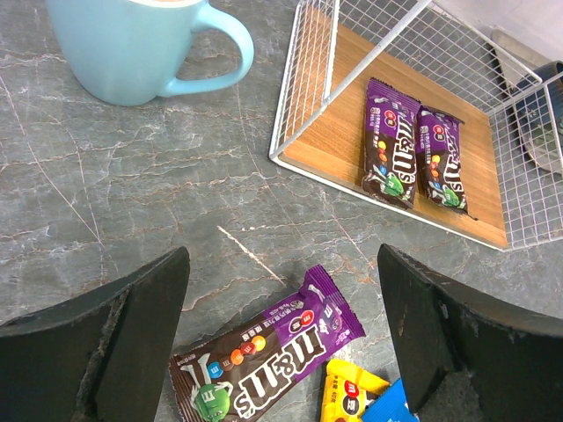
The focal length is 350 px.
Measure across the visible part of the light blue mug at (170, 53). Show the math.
True span ≈ 11.5 cm
Endpoints: (62, 53), (253, 53)
Apparent span = 253 − 62 = 191 px
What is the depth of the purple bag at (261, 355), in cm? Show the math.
True span ≈ 5.3 cm
Endpoints: (241, 324), (285, 393)
Apparent span = √((285 − 241)² + (393 − 324)²) = 82 px
Distance from the camera = focal length × true span ÷ apparent span = 350 × 5.3 ÷ 82 = 22.6 cm
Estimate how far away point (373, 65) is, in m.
0.37
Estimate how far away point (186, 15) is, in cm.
17.5
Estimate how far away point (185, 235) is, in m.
0.23
